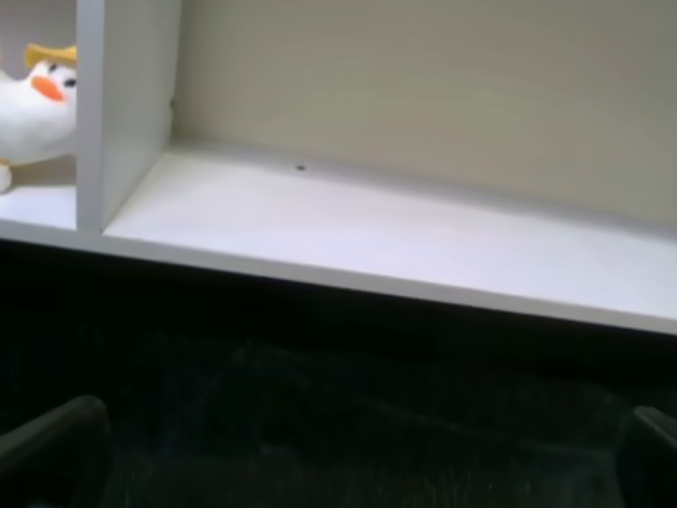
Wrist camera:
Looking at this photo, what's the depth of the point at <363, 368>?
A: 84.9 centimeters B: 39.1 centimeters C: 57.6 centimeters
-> B
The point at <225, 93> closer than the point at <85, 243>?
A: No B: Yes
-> A
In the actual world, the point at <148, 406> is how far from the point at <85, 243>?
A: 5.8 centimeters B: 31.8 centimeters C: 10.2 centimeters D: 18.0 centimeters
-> C
